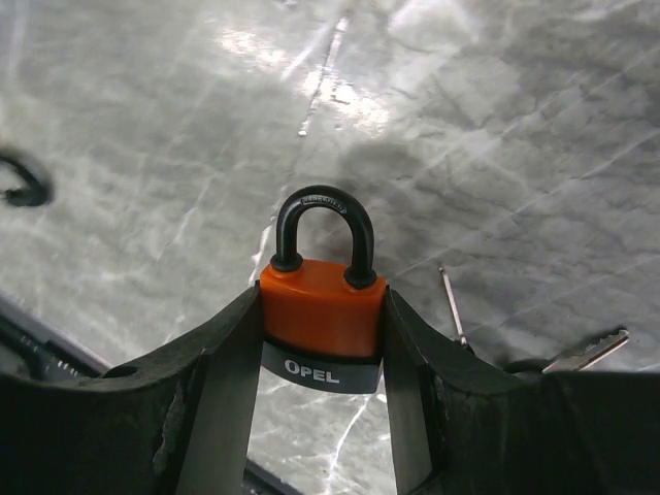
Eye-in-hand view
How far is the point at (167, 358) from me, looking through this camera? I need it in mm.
From where the picture was taken, the point at (167, 358) is about 82 millimetres away.
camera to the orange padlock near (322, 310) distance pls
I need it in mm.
The camera is separated from the orange padlock near (322, 310) by 132 millimetres.
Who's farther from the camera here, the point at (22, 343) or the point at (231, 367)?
In this photo, of the point at (22, 343) and the point at (231, 367), the more distant one is the point at (22, 343).
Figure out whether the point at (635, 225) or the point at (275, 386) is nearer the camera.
The point at (275, 386) and the point at (635, 225) differ in depth, and the closer of them is the point at (635, 225).
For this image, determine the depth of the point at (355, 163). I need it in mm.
The point at (355, 163) is at a depth of 143 millimetres.
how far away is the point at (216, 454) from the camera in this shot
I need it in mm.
The scene depth at the point at (216, 454) is 87 millimetres.
